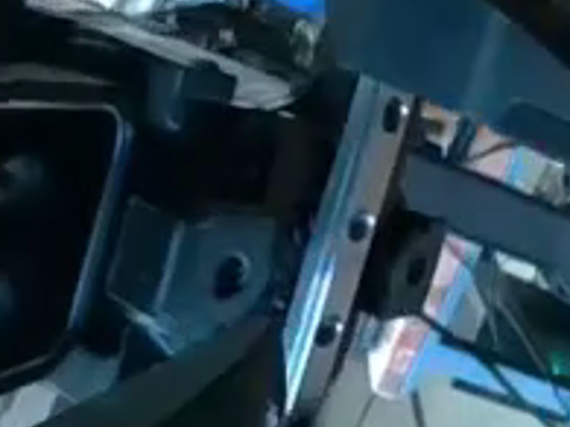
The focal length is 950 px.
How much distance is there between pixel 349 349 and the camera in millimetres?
187

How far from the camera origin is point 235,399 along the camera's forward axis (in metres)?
0.085

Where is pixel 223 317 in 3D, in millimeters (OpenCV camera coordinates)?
(-9, 17, 166)

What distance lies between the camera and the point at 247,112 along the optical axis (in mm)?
165

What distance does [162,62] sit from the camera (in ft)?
0.526

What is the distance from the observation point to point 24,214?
0.492 ft

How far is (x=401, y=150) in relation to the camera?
0.566 ft

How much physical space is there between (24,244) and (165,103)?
0.030m

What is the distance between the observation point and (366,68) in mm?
140

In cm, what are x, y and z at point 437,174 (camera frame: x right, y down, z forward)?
(2.9, -0.8, 18.1)

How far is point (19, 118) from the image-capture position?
0.459ft

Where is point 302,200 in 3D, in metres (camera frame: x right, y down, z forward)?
(0.004, -0.002, 0.170)

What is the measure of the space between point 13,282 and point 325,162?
5.3 centimetres

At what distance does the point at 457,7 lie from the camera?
5.35 inches
